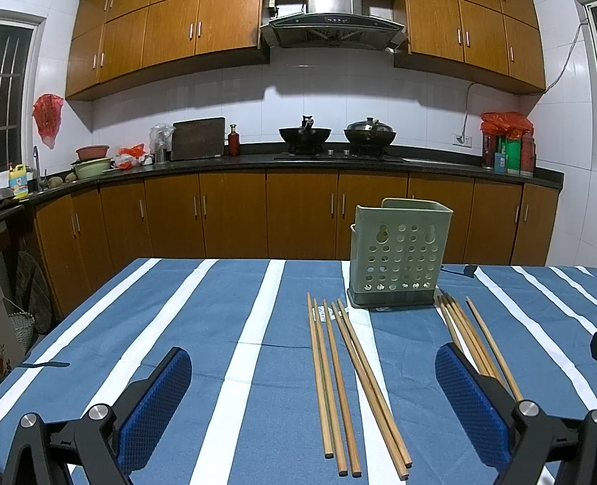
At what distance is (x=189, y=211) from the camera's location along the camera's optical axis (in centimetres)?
163.2

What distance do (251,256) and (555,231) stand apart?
2088 mm

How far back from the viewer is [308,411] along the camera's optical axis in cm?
23.2

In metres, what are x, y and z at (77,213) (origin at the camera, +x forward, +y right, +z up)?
(1.421, -1.356, 0.201)

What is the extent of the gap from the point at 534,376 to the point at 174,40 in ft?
7.362

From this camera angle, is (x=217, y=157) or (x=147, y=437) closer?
(x=147, y=437)

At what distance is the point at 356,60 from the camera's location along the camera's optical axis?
1.818 metres

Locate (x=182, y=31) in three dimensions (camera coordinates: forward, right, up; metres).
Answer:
(1.462, -0.780, 1.406)

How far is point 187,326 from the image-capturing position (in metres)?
0.357

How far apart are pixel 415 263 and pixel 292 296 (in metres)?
0.187

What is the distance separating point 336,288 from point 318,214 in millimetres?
1164

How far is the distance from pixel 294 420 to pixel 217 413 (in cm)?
7.1

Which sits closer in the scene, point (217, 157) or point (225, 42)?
point (225, 42)

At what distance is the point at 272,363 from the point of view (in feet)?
0.974

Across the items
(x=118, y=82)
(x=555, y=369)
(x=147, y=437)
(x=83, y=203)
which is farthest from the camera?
(x=118, y=82)

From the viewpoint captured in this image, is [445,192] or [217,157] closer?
[445,192]

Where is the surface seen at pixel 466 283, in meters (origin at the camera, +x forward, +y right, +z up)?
(0.470, 0.306, -0.071)

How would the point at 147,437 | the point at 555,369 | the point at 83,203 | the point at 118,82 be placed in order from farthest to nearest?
the point at 118,82
the point at 83,203
the point at 555,369
the point at 147,437

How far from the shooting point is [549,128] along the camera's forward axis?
4.727 feet

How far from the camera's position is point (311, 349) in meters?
0.320

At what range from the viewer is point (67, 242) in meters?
1.346

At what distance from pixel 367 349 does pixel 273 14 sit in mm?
2309

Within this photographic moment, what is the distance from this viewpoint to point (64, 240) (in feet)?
4.315
